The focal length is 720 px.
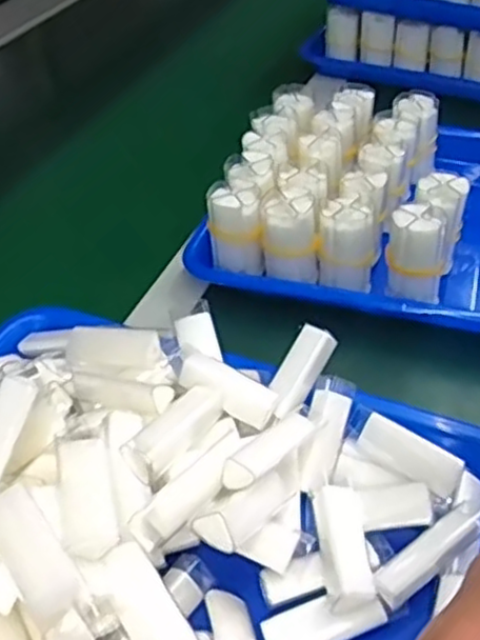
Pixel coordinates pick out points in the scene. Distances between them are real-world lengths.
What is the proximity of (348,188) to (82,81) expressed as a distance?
156.5cm

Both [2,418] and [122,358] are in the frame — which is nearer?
[2,418]

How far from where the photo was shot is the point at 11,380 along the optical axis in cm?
34.3

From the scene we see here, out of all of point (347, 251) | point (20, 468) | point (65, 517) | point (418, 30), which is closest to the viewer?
point (65, 517)

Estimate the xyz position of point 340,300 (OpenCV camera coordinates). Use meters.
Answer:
(0.069, -0.014, 0.488)

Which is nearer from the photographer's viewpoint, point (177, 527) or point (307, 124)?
point (177, 527)

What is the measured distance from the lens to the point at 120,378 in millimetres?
419

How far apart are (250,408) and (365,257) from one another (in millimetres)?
144

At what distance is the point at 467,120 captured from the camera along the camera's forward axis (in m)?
0.76

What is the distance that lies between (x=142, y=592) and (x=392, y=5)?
1.920ft

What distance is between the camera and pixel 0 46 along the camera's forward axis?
1.79m

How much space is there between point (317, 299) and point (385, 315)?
4.8 centimetres

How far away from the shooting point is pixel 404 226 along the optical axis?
1.473 ft

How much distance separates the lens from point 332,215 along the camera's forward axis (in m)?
0.47

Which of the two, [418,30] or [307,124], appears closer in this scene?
[307,124]

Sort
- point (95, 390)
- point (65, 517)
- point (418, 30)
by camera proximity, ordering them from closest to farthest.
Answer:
point (65, 517)
point (95, 390)
point (418, 30)

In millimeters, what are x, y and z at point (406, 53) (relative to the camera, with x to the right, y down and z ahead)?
(171, -274, 706)

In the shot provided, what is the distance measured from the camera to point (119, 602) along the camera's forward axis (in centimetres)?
32.7

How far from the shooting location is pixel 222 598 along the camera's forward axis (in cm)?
35.5

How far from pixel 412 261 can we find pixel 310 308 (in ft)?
0.26

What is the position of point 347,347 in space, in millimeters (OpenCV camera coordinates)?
(73, 18, 486)

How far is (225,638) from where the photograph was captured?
1.109ft

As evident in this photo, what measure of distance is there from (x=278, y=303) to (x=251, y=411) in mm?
122
